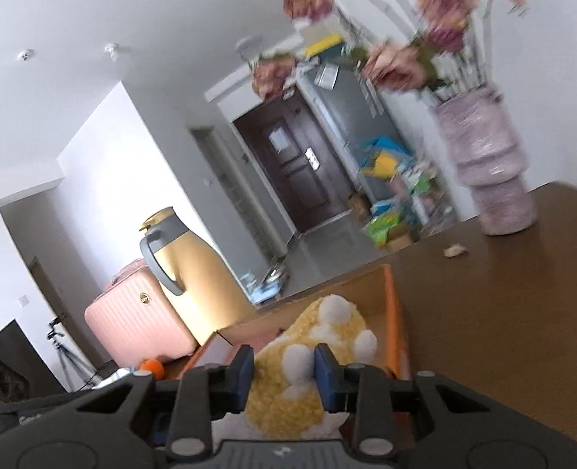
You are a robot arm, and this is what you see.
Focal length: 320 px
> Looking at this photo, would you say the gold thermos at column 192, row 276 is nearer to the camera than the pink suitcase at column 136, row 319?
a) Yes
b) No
a
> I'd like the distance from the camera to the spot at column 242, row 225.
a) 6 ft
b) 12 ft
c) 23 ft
b
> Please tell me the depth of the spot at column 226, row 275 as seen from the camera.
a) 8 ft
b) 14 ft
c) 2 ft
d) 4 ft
c
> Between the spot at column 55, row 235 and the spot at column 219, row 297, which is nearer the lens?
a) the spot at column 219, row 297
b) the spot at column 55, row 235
a
